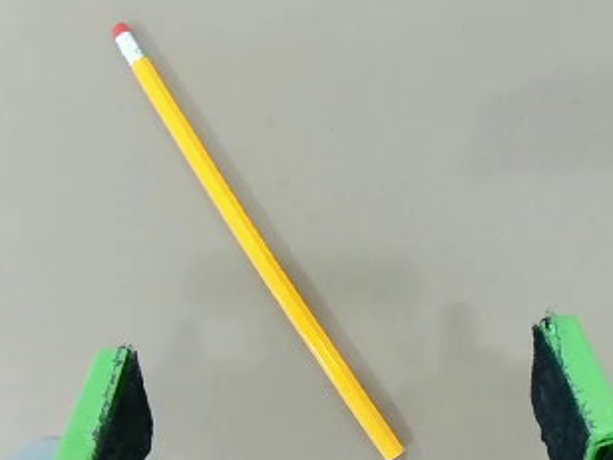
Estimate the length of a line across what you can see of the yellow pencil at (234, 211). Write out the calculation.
Real size: about 18.5 cm
Edges: (115, 29), (396, 459)
Size in pixels = sqrt((396 - 115)^2 + (459 - 29)^2) = 514 px
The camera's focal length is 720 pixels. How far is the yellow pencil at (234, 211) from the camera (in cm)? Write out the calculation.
Depth = focal length * real size / size in pixels = 720 * 18.5 / 514 = 25.9 cm
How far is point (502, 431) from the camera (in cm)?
23.1
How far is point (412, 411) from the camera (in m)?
0.24
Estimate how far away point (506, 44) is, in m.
0.24
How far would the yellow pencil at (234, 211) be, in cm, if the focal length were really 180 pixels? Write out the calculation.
Depth = focal length * real size / size in pixels = 180 * 18.5 / 514 = 6.5 cm
